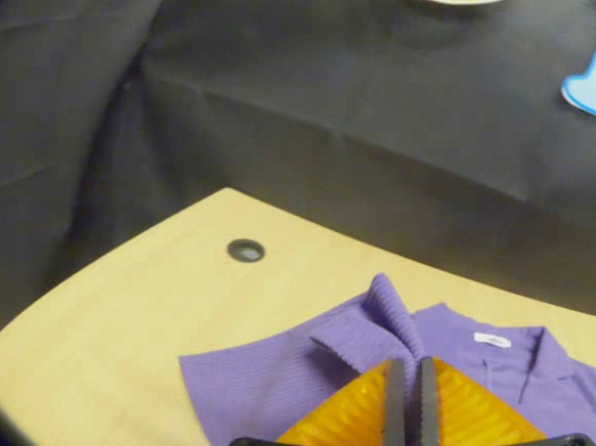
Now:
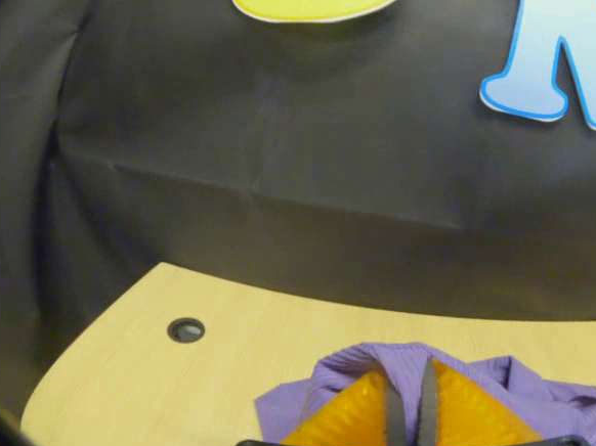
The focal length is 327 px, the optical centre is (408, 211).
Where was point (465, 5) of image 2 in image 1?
[560, 12]
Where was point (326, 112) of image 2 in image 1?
[428, 78]
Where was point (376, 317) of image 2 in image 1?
[426, 273]
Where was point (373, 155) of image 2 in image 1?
[462, 123]
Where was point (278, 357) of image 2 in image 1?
[332, 287]
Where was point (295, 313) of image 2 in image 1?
[353, 253]
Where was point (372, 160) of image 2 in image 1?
[460, 126]
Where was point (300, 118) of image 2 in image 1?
[403, 78]
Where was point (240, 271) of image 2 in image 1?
[306, 209]
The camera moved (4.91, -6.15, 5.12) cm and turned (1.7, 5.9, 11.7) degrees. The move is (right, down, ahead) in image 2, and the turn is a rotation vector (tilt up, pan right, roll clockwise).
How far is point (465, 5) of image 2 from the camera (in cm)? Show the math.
Same point in image 1: (560, 12)
Lens distortion: too large to triangulate
Estimated depth ≈ 37.8 cm
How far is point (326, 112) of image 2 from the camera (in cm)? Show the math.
Same point in image 1: (428, 78)
Lens distortion: too large to triangulate
Estimated depth ≈ 42.2 cm
